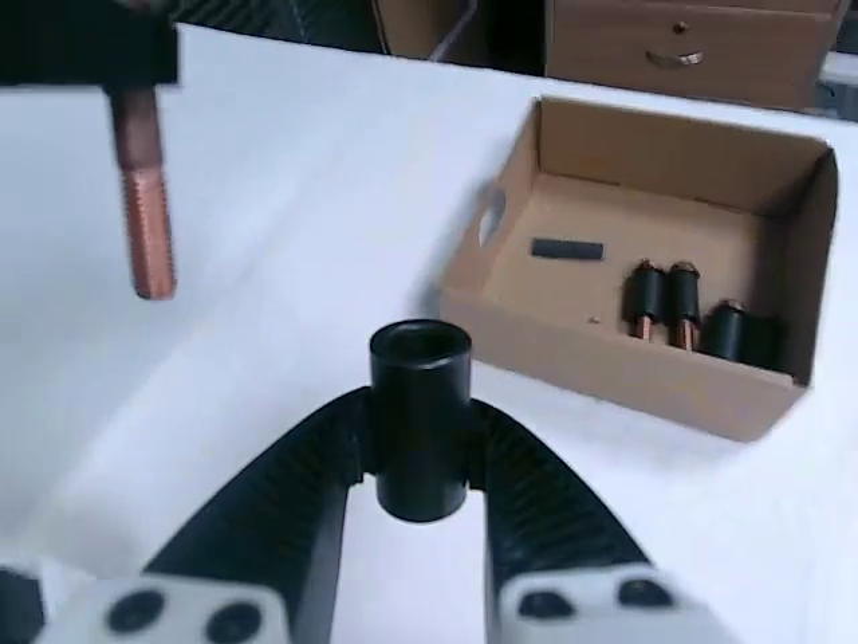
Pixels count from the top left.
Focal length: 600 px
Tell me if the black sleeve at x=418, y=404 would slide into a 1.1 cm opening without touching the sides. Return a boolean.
false
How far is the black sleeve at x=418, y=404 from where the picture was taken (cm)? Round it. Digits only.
13
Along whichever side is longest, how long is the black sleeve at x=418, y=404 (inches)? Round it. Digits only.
2
